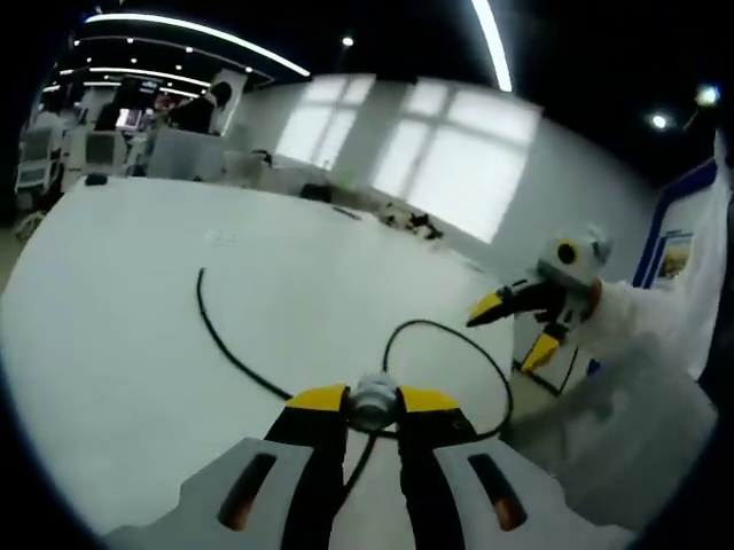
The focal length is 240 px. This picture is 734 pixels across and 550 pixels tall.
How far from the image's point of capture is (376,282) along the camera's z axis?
1.885ft

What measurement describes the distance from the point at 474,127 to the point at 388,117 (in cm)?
108.2

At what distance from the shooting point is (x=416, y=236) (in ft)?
5.668

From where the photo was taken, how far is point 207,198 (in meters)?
0.624

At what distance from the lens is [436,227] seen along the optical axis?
96.96 inches

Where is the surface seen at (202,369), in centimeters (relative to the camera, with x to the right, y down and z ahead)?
(-16.1, 8.8, 17.9)

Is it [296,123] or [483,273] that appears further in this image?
[296,123]

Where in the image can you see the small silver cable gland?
(371, 402)

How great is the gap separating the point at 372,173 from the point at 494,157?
4.747 feet

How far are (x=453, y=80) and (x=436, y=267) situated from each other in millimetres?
2631

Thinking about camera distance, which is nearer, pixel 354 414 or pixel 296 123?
pixel 354 414

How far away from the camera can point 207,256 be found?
0.353 meters

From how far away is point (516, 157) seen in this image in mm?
1922

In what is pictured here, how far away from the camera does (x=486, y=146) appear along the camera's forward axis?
6.752 ft

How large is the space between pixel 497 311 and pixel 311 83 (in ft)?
15.065

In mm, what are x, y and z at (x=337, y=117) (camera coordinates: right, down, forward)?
(-469, -2287, 2916)

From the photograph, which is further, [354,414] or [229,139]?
[229,139]

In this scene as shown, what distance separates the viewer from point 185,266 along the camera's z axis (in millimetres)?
298
